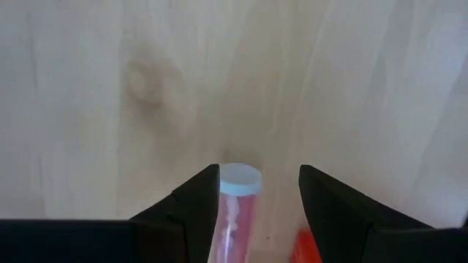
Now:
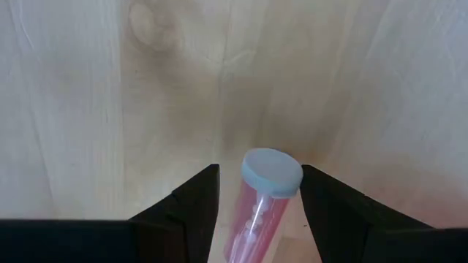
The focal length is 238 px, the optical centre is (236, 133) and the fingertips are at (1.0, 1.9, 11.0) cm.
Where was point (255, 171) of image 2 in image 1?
[230, 181]
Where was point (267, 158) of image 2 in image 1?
[236, 169]
